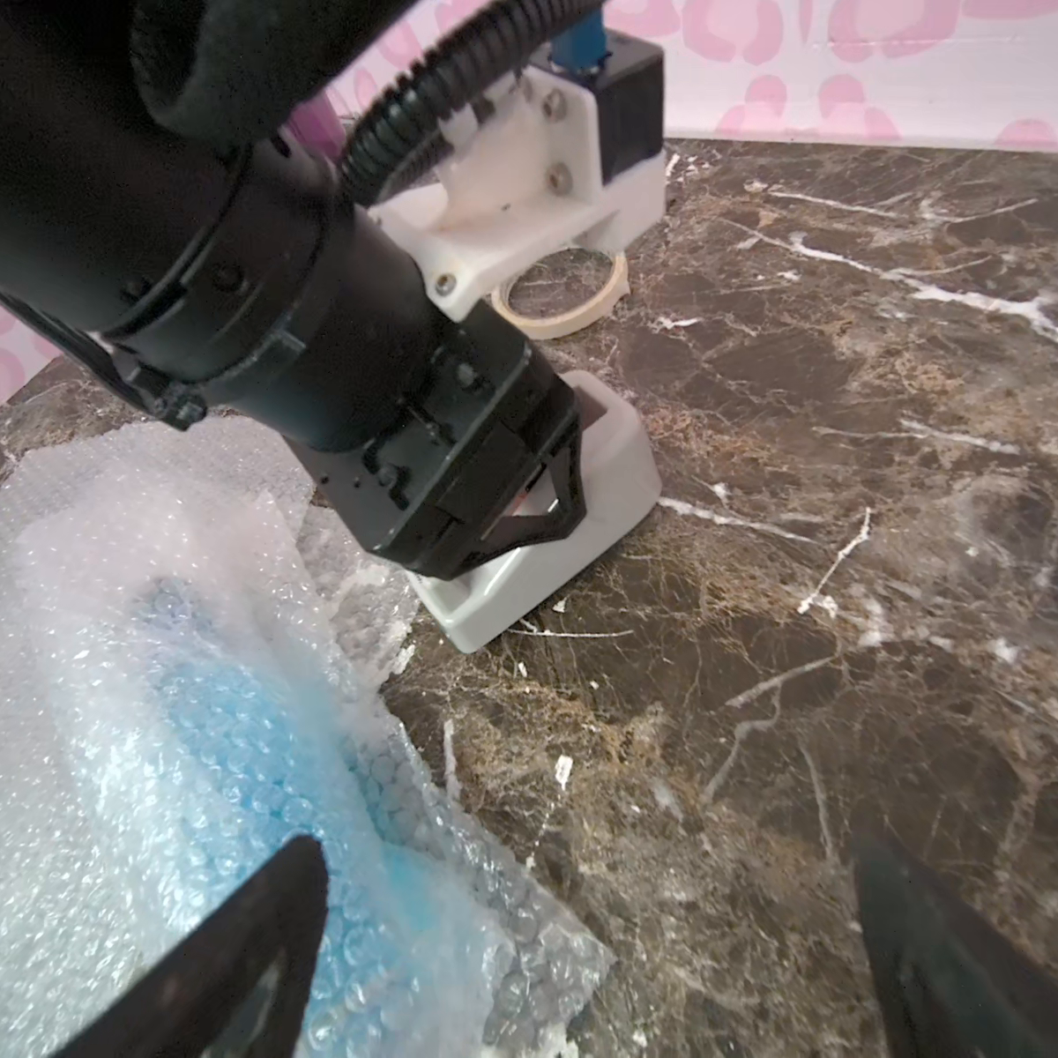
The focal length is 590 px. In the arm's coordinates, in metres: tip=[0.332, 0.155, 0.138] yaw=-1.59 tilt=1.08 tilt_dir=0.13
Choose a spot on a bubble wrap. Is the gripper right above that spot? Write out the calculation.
Bubble wrap: at (37, 799)
Where the gripper would land: (697, 920)
Error right in the picture ≈ -0.326 m
Error up in the picture ≈ 0.050 m
Picture right, in the arm's axes = (cos(yaw), sin(yaw)) = (cos(-1.59), sin(-1.59)) = (-0.019, -1.000)
Picture up, in the arm's axes = (-sin(yaw), cos(yaw)) = (1.000, -0.019)
Move = error right · picture right + error up · picture up = -0.326 · (-0.019, -1.000) + 0.050 · (1.000, -0.019) = (0.056, 0.325) m
Goal = tip + move = (0.332, 0.155) + (0.056, 0.325) = (0.388, 0.480) m
Length of the move = √(0.056² + 0.325²) = 0.330 m
Lined up (within 0.02 m)? 0.330 ≥ 0.02, so no
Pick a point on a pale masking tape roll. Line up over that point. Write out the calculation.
Pale masking tape roll: at (571, 321)
Where the gripper would land: (697, 920)
Error right in the picture ≈ -0.047 m
Error up in the picture ≈ 0.291 m
Picture right, in the arm's axes = (cos(yaw), sin(yaw)) = (cos(-1.59), sin(-1.59)) = (-0.019, -1.000)
Picture up, in the arm's axes = (-sin(yaw), cos(yaw)) = (1.000, -0.019)
Move = error right · picture right + error up · picture up = -0.047 · (-0.019, -1.000) + 0.291 · (1.000, -0.019) = (0.292, 0.041) m
Goal = tip + move = (0.332, 0.155) + (0.292, 0.041) = (0.624, 0.196) m
Length of the move = √(0.292² + 0.041²) = 0.295 m
Lined up before the move (within 0.02 m)? 0.295 ≥ 0.02, so no
